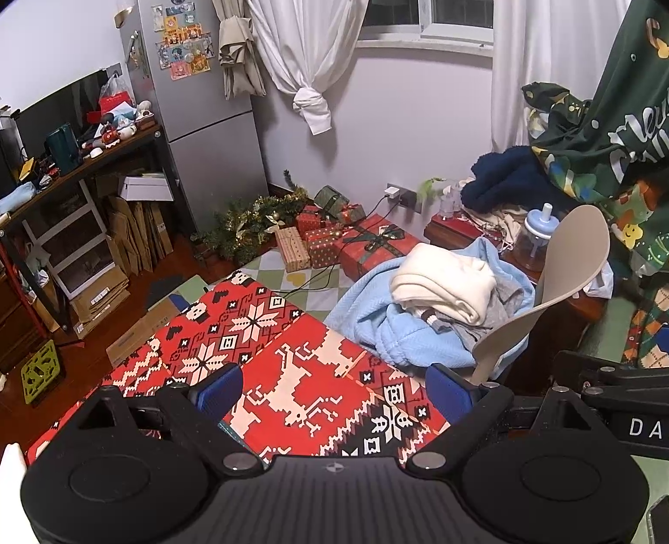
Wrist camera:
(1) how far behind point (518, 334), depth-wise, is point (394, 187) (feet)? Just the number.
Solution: 3.2
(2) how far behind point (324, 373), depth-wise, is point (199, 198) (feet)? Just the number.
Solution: 3.5
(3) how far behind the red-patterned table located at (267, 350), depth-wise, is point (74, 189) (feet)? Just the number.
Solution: 2.5
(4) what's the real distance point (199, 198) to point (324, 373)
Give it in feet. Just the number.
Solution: 4.6
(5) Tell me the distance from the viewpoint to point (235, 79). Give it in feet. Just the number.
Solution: 4.2
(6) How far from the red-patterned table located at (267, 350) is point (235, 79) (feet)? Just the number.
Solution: 4.4
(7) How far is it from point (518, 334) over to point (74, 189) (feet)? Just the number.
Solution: 6.6
